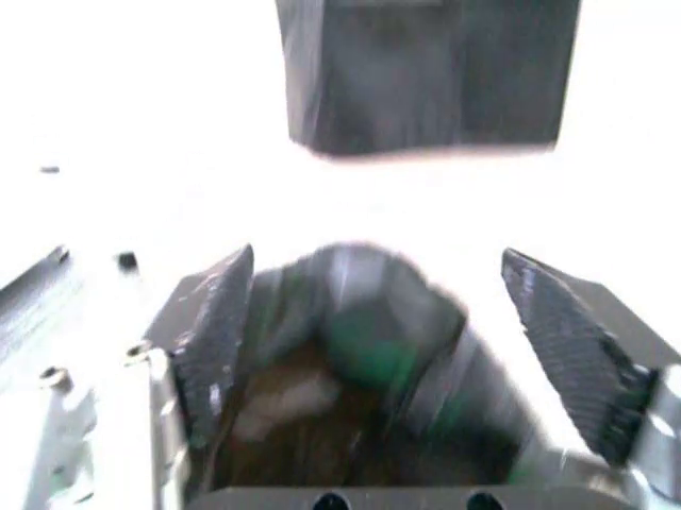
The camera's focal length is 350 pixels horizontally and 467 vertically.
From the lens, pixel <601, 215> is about 35 cm away.
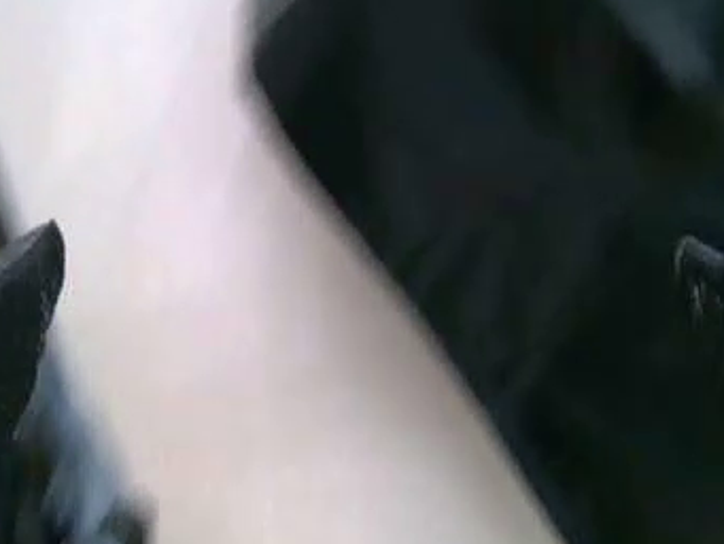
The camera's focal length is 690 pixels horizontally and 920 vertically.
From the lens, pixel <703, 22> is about 22 cm away.
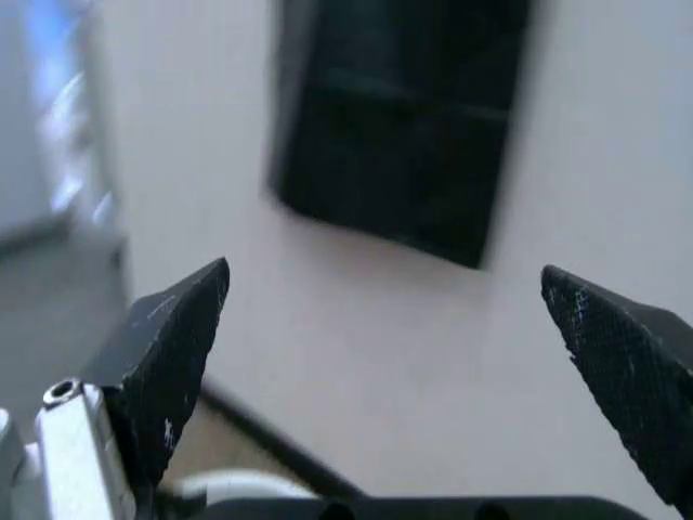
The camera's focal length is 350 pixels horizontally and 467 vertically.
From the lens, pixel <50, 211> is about 114 cm away.
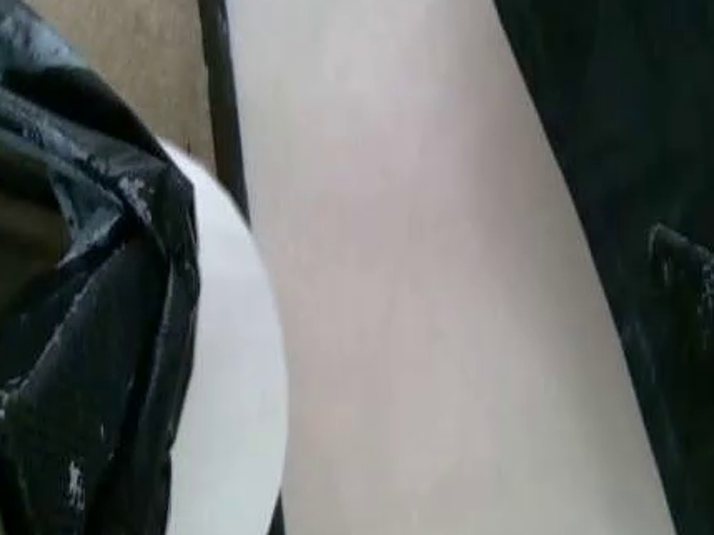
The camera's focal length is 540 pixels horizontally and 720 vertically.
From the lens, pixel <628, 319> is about 21 cm away.
